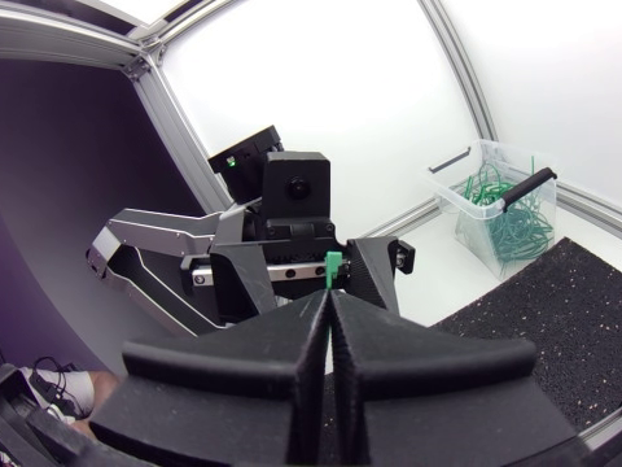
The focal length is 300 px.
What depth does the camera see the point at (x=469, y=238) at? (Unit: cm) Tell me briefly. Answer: Roughly 50.9 cm.
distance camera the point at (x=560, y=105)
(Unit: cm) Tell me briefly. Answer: The camera is 37.8 cm from the point at (x=560, y=105).
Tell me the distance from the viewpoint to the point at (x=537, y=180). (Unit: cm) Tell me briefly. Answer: About 32.9 cm from the camera.
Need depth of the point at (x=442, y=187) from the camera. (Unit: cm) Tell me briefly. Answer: About 47.7 cm from the camera.
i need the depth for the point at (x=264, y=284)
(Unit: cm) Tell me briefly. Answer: Roughly 15.2 cm from the viewpoint.
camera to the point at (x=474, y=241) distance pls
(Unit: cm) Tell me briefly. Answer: Approximately 49.2 cm.
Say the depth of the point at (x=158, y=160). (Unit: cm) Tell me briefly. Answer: Roughly 163.0 cm from the viewpoint.
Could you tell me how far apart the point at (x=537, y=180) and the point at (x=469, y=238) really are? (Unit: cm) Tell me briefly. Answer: It's about 19.9 cm.
